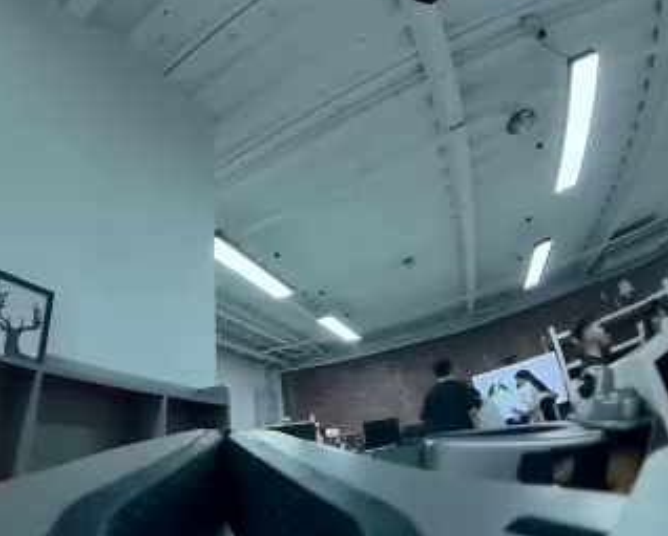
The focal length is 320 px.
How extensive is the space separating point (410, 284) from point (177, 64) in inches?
138.50

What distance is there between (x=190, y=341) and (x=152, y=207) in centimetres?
49.9

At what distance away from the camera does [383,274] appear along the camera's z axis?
379.3 centimetres

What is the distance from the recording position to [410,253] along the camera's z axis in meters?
3.514

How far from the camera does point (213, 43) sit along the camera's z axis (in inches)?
52.57

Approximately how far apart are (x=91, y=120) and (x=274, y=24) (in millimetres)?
1062

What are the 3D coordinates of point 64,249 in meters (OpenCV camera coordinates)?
(-0.654, -0.050, 0.590)

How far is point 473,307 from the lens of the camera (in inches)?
197.56

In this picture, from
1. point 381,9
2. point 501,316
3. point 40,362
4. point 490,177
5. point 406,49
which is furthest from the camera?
point 501,316

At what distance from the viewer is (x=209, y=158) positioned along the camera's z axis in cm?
150.3

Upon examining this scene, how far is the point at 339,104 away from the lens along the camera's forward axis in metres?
1.863

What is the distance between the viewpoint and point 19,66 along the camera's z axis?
0.547m

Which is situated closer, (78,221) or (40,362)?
(40,362)

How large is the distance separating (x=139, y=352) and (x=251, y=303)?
296.0 cm

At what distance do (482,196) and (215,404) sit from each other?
2.888 meters

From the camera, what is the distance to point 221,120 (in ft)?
5.677

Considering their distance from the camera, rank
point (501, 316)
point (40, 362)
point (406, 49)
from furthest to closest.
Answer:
point (501, 316), point (406, 49), point (40, 362)

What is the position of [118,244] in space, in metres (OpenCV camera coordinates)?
(-0.615, -0.071, 0.772)

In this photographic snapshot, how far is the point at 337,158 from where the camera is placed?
222.5 centimetres

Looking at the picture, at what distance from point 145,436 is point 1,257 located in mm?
535

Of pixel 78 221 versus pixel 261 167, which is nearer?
pixel 78 221

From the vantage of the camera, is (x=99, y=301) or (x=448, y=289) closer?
(x=99, y=301)

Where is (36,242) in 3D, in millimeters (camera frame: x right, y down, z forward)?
(-677, -63, 518)
